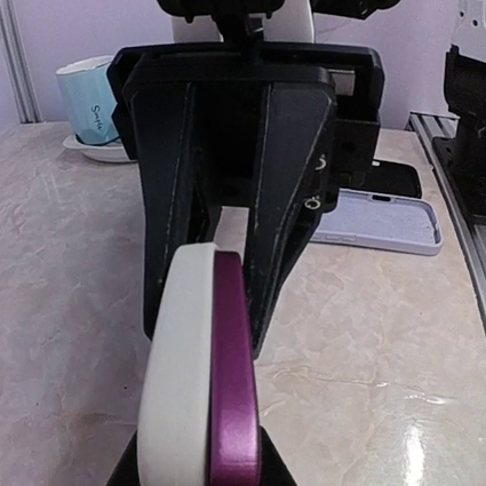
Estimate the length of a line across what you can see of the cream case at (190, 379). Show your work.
True size ≈ 1.9 cm
Endpoints: (145, 379), (254, 379)
Size in pixels = 254 - 145 = 109 px
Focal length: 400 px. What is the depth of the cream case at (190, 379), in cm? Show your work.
Distance from the camera = focal length × true size / size in pixels = 400 × 1.9 / 109 = 7.0 cm
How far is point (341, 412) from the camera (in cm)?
21.0
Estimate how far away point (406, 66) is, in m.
0.535
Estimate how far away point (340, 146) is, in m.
0.138
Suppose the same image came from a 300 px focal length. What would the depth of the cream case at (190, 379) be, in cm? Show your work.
Distance from the camera = focal length × true size / size in pixels = 300 × 1.9 / 109 = 5.2 cm
